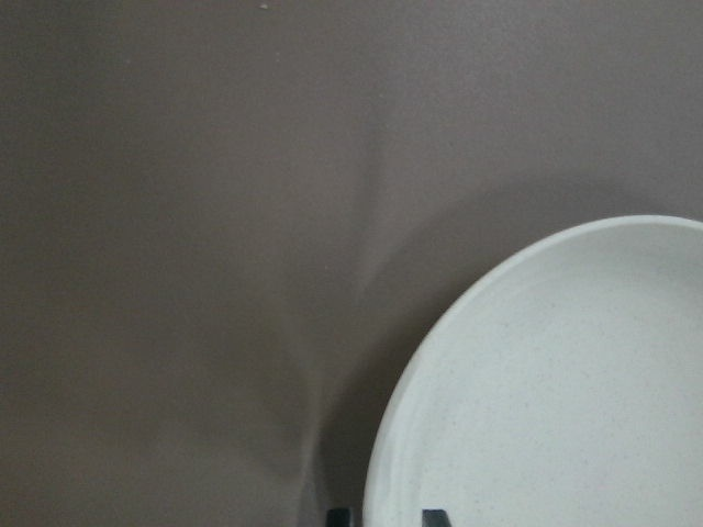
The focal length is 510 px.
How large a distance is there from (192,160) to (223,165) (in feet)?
0.033

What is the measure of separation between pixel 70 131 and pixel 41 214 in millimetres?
28

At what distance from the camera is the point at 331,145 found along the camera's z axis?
0.594 feet

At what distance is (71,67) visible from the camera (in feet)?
0.534

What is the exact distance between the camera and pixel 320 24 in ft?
0.588

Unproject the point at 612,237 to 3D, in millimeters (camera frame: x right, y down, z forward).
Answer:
(91, -10, 179)

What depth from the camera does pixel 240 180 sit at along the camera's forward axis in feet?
0.573

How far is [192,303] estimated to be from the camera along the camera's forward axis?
0.172 metres

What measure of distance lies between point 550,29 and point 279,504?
205mm

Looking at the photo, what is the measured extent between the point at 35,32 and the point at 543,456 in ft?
0.753

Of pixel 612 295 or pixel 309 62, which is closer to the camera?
pixel 309 62

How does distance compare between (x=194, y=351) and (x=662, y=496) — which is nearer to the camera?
(x=194, y=351)

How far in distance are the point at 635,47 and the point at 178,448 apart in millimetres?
232

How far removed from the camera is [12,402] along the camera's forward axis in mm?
161

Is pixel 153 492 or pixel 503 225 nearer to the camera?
pixel 153 492

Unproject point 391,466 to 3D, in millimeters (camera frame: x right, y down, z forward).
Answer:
(13, 68, 173)

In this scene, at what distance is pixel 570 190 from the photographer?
0.660ft

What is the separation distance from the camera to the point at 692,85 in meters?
0.212

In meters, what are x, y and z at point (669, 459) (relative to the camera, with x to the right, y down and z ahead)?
(0.130, 0.079, 0.208)

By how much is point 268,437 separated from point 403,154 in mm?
112

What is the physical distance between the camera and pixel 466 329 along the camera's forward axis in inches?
7.06
